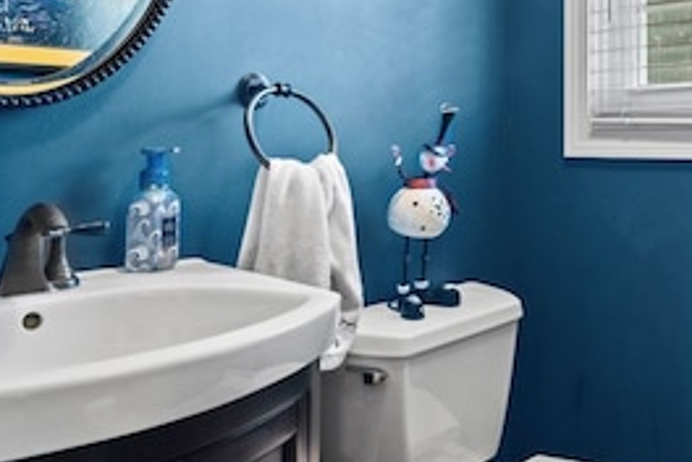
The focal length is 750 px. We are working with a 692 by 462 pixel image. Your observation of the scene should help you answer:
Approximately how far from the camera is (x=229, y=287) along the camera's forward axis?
1.14 metres

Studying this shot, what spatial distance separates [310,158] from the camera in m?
1.51

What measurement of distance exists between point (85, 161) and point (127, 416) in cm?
58

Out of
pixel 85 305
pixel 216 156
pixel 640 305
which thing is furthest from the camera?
pixel 640 305

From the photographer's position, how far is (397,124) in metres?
1.65

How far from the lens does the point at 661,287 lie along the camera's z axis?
160 centimetres

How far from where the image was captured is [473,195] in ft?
5.98

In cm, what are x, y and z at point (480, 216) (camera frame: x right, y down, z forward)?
(34, -4, 185)

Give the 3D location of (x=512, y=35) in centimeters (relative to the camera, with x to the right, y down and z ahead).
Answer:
(43, -51, 185)

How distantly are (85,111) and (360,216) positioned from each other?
0.60m

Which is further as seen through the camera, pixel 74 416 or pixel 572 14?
pixel 572 14

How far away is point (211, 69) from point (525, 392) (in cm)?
114

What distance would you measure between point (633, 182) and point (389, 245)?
572mm

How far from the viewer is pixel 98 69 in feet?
3.96

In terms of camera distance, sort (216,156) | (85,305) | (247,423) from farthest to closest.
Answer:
(216,156) → (85,305) → (247,423)

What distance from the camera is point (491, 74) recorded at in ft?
6.02

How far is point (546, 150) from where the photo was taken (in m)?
1.80

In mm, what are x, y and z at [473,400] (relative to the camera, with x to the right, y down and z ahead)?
(259, 326, 1514)

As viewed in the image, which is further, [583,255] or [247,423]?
[583,255]

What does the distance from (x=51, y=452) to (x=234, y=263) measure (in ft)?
2.24

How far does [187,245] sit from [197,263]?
0.06 metres

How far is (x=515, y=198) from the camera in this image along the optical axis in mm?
1893

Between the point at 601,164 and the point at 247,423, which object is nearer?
the point at 247,423
